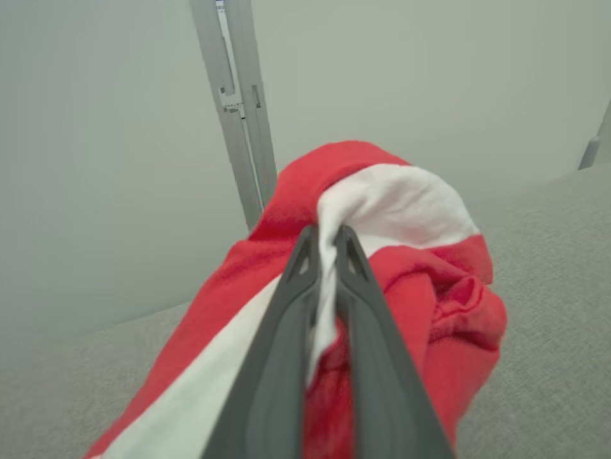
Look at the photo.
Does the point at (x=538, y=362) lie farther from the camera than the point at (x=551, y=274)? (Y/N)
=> N.
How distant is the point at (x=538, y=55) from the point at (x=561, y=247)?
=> 522 millimeters.
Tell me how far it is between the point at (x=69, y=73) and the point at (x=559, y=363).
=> 599 millimeters.
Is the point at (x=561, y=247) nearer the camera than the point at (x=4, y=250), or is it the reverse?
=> The point at (x=561, y=247).
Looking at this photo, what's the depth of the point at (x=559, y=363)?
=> 216 millimeters.
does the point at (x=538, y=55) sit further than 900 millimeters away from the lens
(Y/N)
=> N.
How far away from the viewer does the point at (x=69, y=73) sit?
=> 394 millimeters.
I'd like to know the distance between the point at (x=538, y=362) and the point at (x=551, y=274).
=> 114 millimeters.
